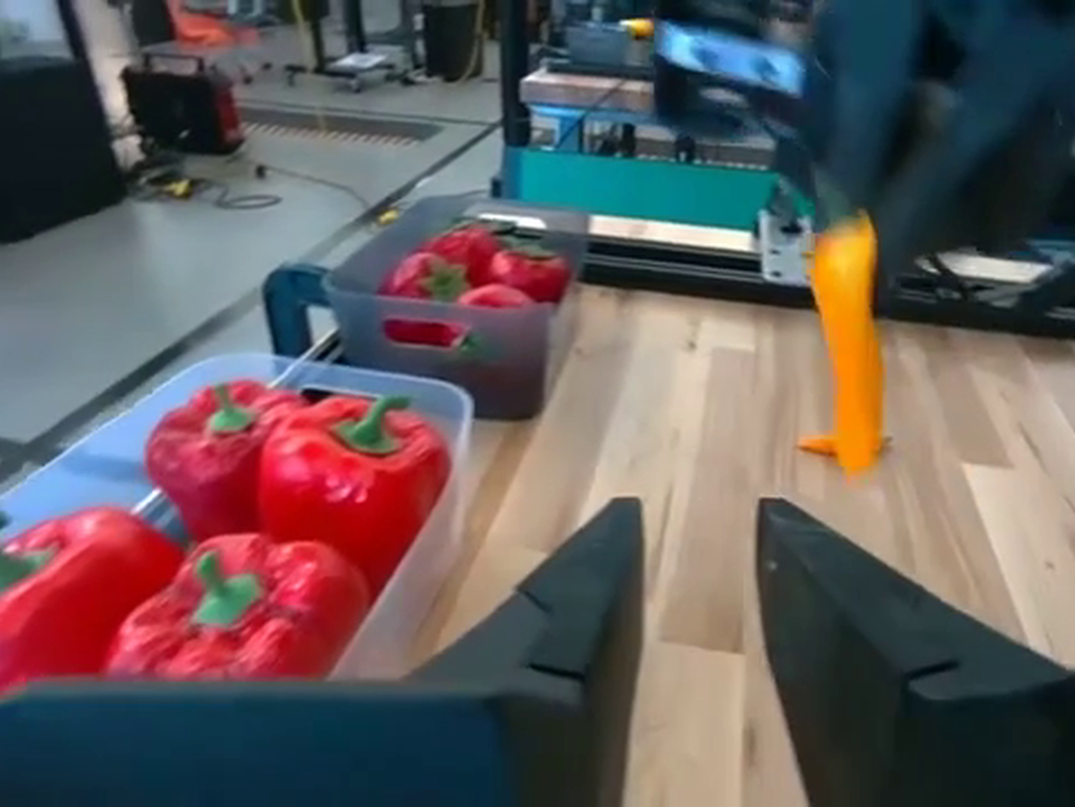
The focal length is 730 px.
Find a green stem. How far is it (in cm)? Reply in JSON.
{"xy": [229, 592], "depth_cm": 22.5}
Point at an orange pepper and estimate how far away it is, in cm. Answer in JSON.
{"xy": [847, 247], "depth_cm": 15.5}
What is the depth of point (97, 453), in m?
0.29
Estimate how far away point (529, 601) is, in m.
0.07
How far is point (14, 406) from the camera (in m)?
1.92
